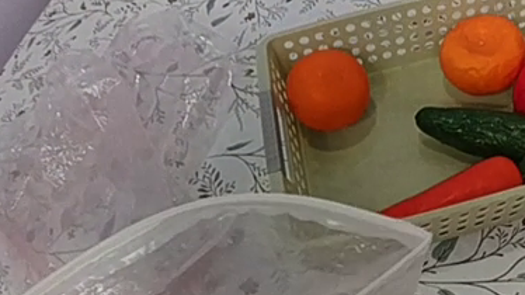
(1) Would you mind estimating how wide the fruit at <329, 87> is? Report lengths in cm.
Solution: 7.0
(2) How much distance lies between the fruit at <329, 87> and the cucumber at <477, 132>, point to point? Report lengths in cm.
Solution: 13.2
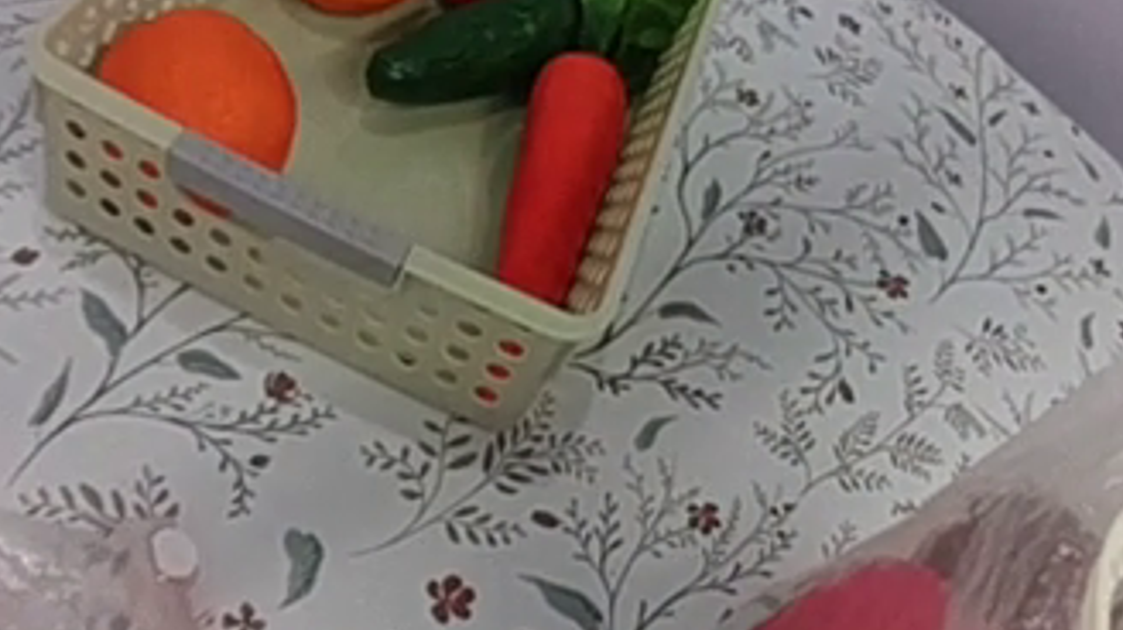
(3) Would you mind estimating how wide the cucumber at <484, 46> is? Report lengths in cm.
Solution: 4.1
